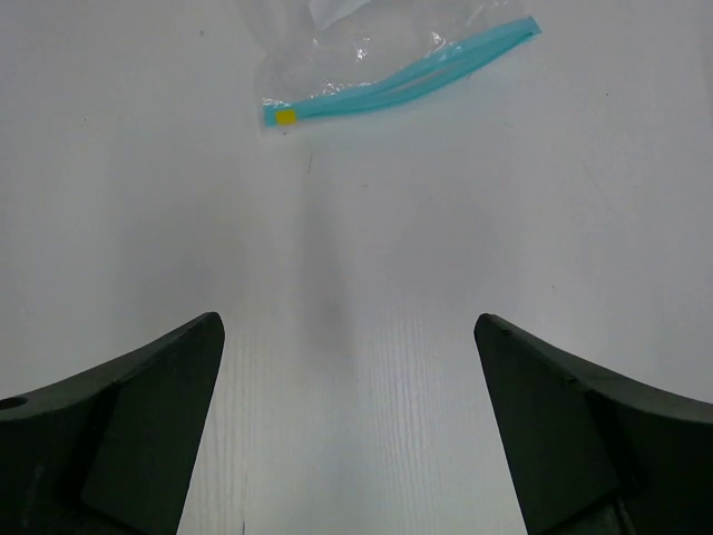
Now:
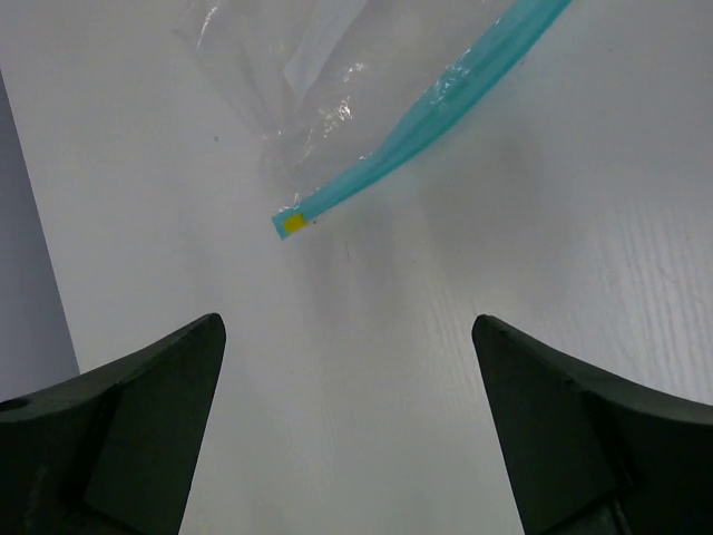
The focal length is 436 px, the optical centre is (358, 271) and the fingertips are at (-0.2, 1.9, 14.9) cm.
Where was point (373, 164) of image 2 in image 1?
[370, 92]
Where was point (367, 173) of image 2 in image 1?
[357, 100]
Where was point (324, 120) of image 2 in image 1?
[340, 47]
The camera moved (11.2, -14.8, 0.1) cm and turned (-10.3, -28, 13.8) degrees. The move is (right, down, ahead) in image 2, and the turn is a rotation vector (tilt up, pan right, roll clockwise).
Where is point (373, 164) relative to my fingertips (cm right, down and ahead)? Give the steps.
Same point in image 1: (370, 92)
Lens distortion: small
Corrected for the turn = (370, 92) rotated by (10.3, 28, -13.8) degrees = (549, -66)
Parallax in y = -66 − 164 = -230 px
Pixels from centre = -66 − 271 = -337 px
Depth = (focal length × move down − pixels from centre × move ahead) ÷ parallax = (436 × (-14.8) − (-337) × 0.1) ÷ (-230) = (-6452.8 − (-33.7)) ÷ (-230) = -6419.1 ÷ (-230) = 27.9 cm
Right of the camera = (x − centre x) × depth ÷ focal length = (373 − 358) × 27.9 ÷ 436 = 1.0 cm
Down from the camera = (y − centre y) × depth ÷ focal length = (164 − 271) × 27.9 ÷ 436 = -6.8 cm
Offset = (right, down, depth) − fingertips = (1.0, -6.8, 27.9) − (-0.2, 1.9, 14.9) = (1.2, -8.7, 13.0) cm
Between the fingers? no
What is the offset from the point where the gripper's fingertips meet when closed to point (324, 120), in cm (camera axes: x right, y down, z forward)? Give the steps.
Same point in image 1: (340, 47)
Lens distortion: small
Corrected for the turn = (340, 47) rotated by (10.3, 28, -13.8) degrees = (498, -102)
Parallax in y = -102 − 120 = -222 px
Pixels from centre = -102 − 271 = -373 px
Depth = (focal length × move down − pixels from centre × move ahead) ÷ parallax = (436 × (-14.8) − (-373) × 0.1) ÷ (-222) = (-6452.8 − (-37.3)) ÷ (-222) = -6415.5 ÷ (-222) = 28.9 cm
Right of the camera = (x − centre x) × depth ÷ focal length = (324 − 358) × 28.9 ÷ 436 = -2.3 cm
Down from the camera = (y − centre y) × depth ÷ focal length = (120 − 271) × 28.9 ÷ 436 = -10.0 cm
Offset = (right, down, depth) − fingertips = (-2.3, -10.0, 28.9) − (-0.2, 1.9, 14.9) = (-2.1, -11.9, 14.0) cm
Between the fingers? no
